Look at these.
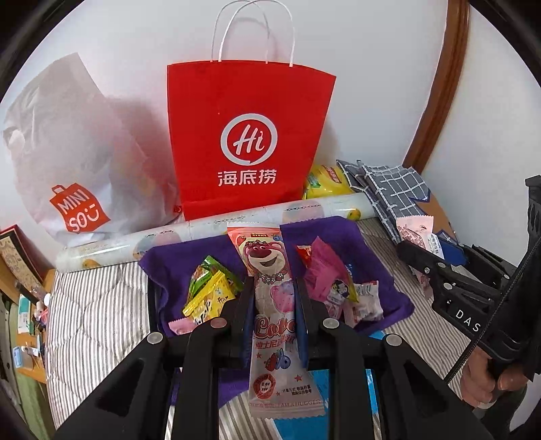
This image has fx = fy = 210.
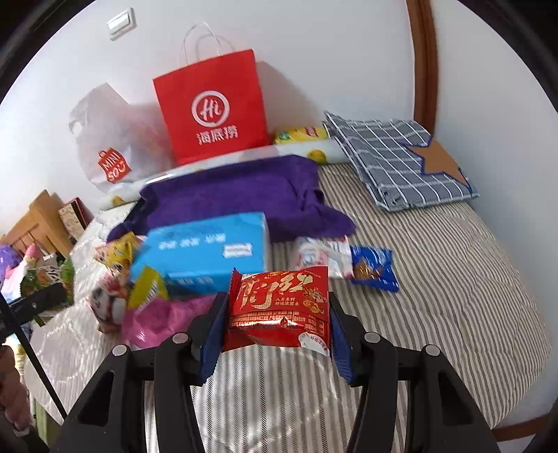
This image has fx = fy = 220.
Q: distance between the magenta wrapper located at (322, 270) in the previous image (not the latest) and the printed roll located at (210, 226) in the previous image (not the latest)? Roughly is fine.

Straight line: 0.17 m.

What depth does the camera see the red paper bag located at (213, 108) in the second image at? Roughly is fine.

0.38 m.

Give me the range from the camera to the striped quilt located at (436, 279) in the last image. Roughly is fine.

About 0.20 m.

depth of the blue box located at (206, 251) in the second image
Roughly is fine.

It's roughly 0.20 m from the lens.

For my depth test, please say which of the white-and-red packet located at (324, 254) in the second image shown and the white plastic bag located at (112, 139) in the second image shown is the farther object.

Farther: the white plastic bag

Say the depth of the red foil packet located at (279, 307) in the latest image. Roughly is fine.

About 0.10 m from the camera.

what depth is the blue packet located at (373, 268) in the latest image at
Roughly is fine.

Close to 0.21 m.

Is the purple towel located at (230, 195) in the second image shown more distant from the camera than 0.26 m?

yes

